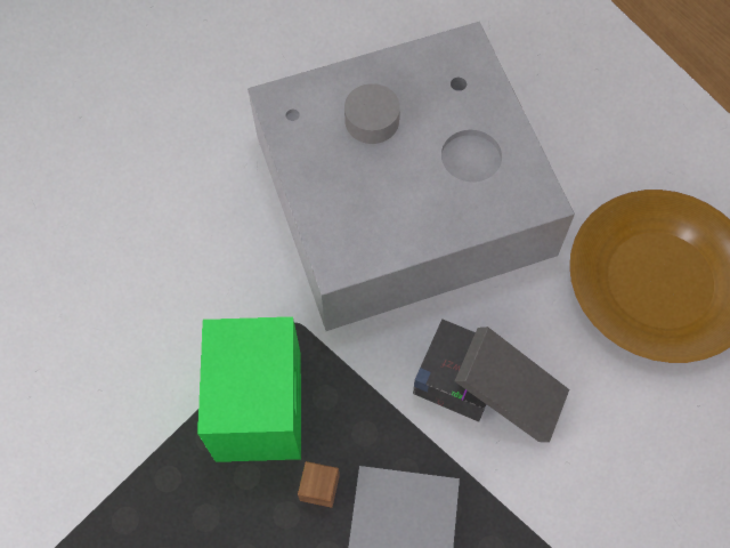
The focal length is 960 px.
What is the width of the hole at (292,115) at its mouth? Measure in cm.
1
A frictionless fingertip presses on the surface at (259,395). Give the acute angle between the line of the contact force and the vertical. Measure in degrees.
0
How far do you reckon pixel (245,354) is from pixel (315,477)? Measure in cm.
10
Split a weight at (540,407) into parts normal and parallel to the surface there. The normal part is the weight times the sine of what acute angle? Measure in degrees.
53
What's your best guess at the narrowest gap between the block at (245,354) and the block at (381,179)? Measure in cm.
3
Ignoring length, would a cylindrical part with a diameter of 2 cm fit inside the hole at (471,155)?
yes
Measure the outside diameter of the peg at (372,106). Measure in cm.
4
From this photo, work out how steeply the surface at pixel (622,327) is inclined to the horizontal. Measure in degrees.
20
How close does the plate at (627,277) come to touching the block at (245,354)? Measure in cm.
21
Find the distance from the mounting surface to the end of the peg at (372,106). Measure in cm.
2
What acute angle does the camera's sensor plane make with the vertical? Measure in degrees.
66
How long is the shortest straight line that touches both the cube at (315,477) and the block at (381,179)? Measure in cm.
11
